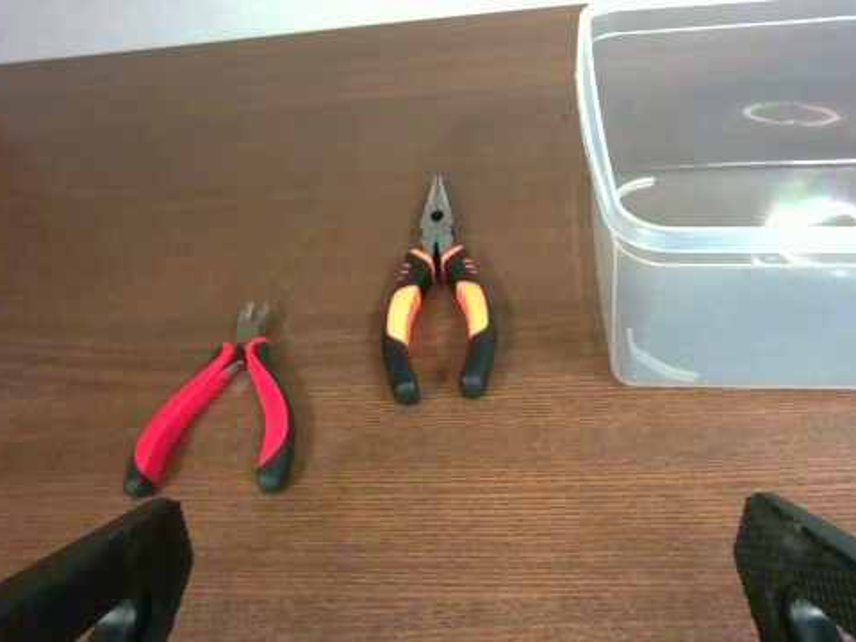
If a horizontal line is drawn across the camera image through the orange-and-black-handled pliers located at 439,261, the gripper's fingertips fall below it.
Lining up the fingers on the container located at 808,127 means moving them 19.0 cm to the right and 2.9 cm up.
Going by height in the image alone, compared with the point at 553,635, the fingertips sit higher.
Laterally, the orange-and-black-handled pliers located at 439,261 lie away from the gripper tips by 1.5 cm to the left.
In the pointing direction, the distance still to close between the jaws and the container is 26.5 cm.
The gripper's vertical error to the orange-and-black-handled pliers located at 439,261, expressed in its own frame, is 3.6 cm down.
